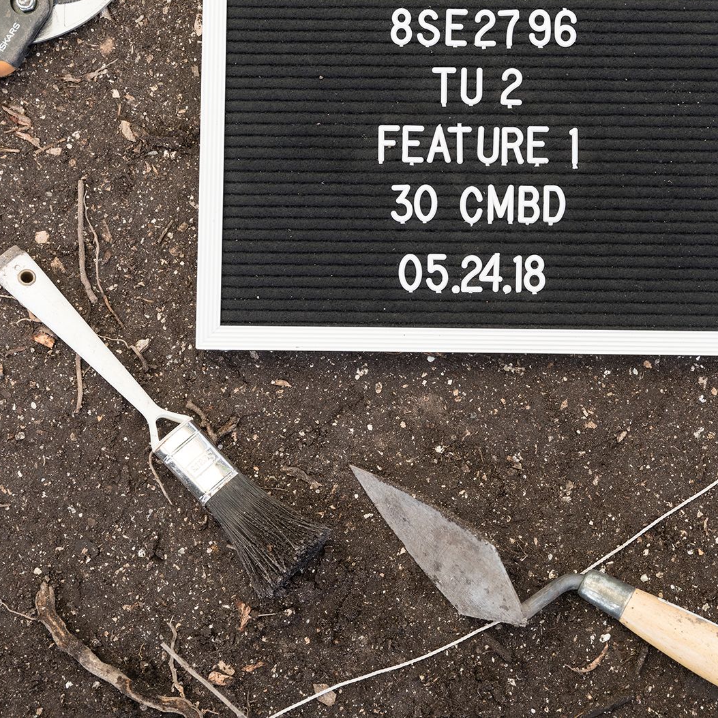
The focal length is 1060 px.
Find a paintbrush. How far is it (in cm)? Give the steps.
Location: (181, 446)
Edges: (1, 256), (298, 566)
Span in pixels = √((298 - 1)² + (566 - 256)²) = 429 px
Physical span ≈ 22.7 cm
Distance = focal length · physical span / span in pixels = 1060 · 22.7 / 429 = 56.1 cm
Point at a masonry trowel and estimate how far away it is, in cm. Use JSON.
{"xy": [605, 592], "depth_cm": 54.9}
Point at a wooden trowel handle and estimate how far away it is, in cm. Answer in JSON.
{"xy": [694, 643], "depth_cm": 54.1}
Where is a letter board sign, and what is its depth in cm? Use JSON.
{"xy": [487, 160], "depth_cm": 57.0}
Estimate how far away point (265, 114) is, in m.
0.570
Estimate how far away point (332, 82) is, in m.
0.570
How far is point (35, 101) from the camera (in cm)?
58.0
